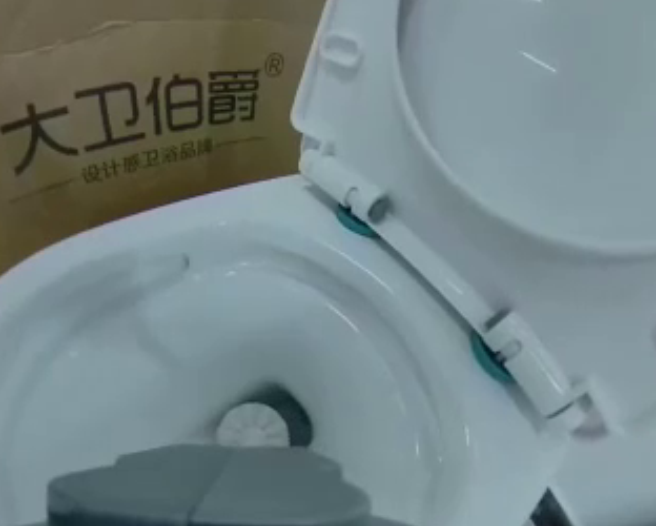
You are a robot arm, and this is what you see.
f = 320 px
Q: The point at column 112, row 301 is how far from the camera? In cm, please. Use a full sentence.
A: Seen from the camera, the point at column 112, row 301 lies at a depth of 23.0 centimetres.
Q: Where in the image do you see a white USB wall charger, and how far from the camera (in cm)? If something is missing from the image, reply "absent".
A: absent
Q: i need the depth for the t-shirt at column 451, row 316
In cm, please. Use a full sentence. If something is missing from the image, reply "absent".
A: absent
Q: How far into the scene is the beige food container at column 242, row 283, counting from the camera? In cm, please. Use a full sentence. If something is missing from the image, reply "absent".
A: absent
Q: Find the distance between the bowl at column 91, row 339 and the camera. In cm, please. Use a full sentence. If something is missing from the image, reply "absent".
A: The bowl at column 91, row 339 sits 21.7 centimetres from the camera.
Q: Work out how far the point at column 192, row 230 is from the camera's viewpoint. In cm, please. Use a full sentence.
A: The point at column 192, row 230 appears at a camera distance of 25.9 centimetres.
